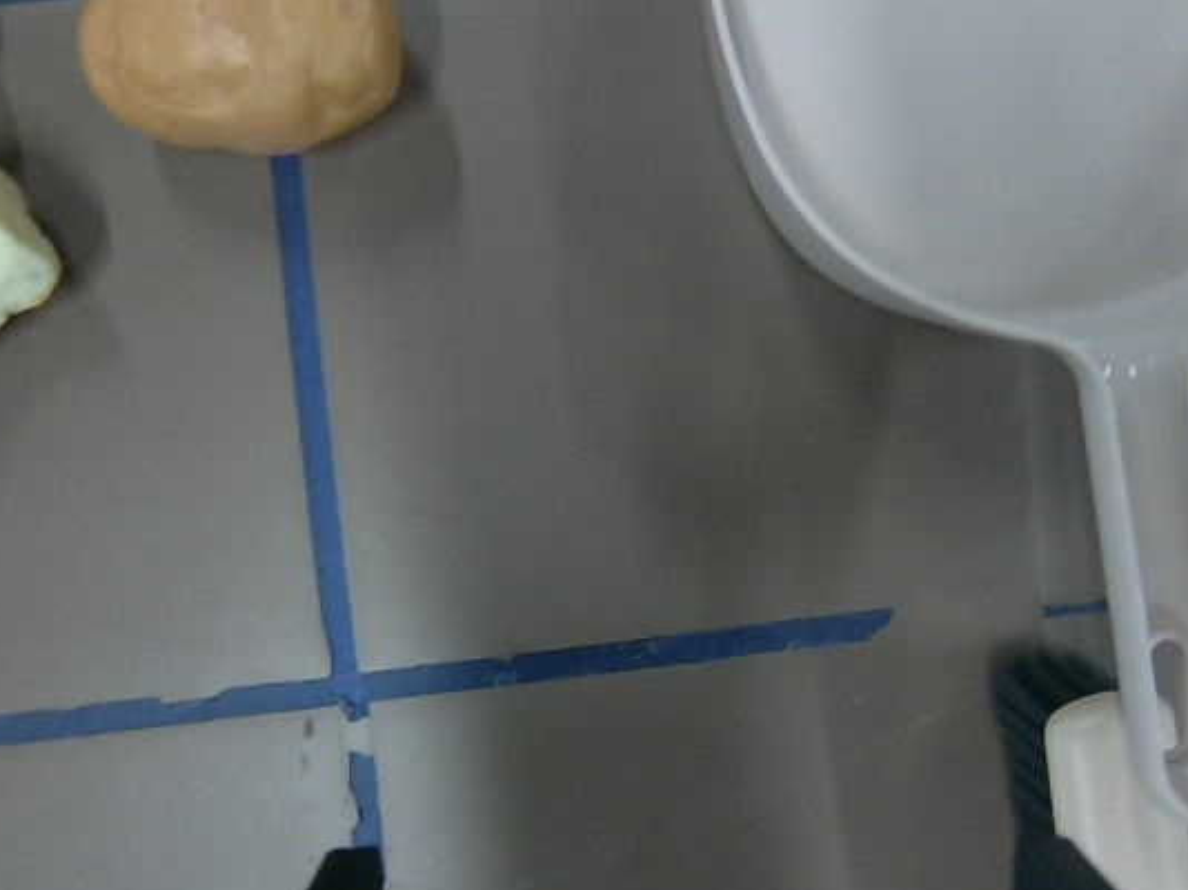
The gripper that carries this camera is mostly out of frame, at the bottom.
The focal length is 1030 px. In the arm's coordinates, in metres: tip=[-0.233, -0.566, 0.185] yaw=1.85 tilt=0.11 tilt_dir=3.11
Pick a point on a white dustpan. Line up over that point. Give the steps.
White dustpan: at (1042, 152)
Where the gripper would land: (633, 665)
Offset right in the image ≈ 0.140 m
Offset up in the image ≈ 0.172 m
Image right, in the arm's axes = (cos(yaw), sin(yaw)) = (cos(1.85), sin(1.85)) = (-0.276, 0.961)
Image up, in the arm's axes = (-sin(yaw), cos(yaw)) = (-0.961, -0.276)
Move = offset right * image right + offset up * image up = 0.140 * (-0.276, 0.961) + 0.172 * (-0.961, -0.276) = (-0.204, 0.087) m
New position = tip + move = (-0.233, -0.566) + (-0.204, 0.087) = (-0.437, -0.479) m
Distance to move = sqrt((-0.204)^2 + 0.087^2) = 0.222 m
Already lined up (within 0.02 m)? 0.222 >= 0.02, so no
